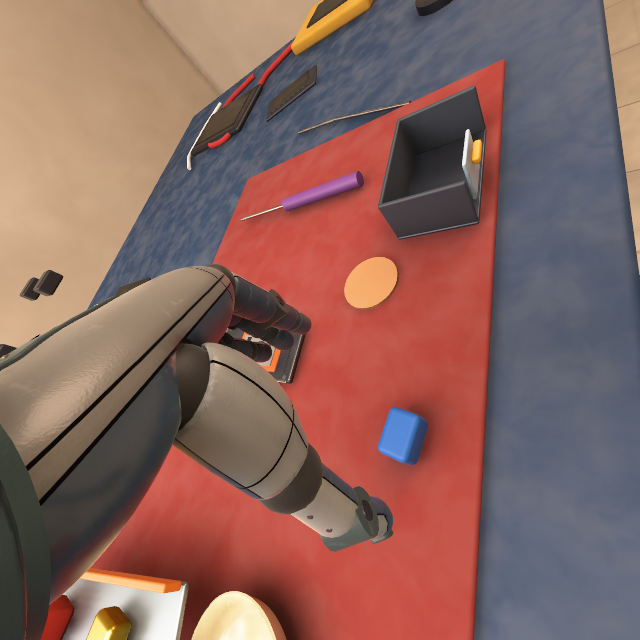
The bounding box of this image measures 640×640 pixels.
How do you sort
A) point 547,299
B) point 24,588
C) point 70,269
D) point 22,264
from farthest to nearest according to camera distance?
point 70,269, point 22,264, point 547,299, point 24,588

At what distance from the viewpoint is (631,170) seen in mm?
996

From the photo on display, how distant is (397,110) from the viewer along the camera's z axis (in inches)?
20.05

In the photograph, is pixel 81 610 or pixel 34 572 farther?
pixel 81 610

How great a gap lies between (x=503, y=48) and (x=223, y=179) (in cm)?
65.3

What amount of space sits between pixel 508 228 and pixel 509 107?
183 mm

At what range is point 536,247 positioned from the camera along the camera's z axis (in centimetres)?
29.8

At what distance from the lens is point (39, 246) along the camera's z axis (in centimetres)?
147.9

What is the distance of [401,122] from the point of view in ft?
1.293

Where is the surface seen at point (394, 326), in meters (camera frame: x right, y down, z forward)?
(0.079, 0.007, 0.341)

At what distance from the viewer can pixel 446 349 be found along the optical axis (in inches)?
11.71

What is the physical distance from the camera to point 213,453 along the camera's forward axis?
0.262 feet

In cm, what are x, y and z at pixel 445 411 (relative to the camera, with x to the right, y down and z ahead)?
(10.7, 7.8, 27.5)

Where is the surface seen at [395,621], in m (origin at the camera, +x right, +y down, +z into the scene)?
(0.055, 0.219, 0.233)

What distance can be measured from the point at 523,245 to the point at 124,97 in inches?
89.81

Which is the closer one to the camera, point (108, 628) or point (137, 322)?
point (137, 322)

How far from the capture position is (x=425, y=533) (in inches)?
9.66

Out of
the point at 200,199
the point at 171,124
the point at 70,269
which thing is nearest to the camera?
the point at 200,199

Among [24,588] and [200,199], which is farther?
[200,199]

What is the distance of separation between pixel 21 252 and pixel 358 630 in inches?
74.07

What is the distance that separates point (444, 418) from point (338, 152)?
47.6 centimetres

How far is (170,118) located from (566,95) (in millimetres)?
2268

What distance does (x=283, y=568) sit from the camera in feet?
0.976
